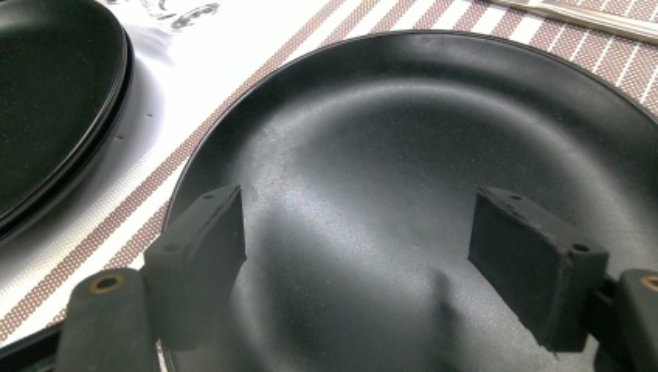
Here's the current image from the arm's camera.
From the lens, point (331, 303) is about 14 centimeters away.
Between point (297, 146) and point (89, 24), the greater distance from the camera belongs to point (89, 24).
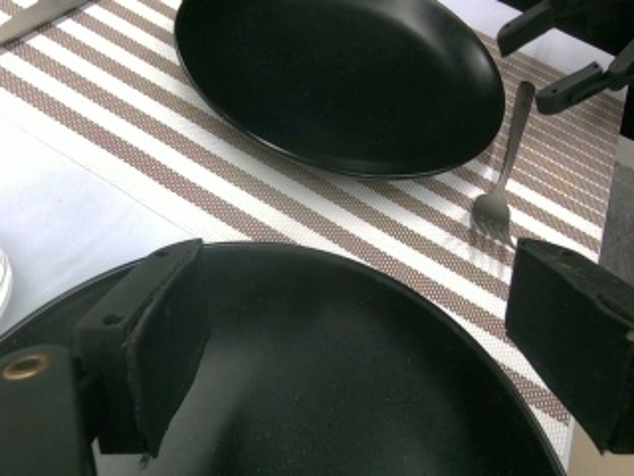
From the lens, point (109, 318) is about 7 centimeters away.
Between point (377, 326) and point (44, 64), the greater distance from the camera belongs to point (44, 64).
